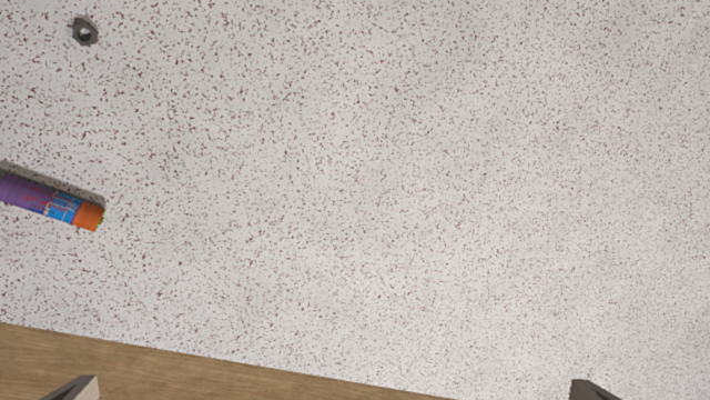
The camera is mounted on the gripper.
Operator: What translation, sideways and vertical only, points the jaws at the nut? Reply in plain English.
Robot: Just 6.4 inches left and 3.4 inches up.
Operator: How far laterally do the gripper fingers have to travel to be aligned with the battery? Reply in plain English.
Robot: 7.7 inches left, approximately.
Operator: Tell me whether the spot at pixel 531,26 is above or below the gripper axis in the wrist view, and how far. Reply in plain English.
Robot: Target offset 4.1 inches up.
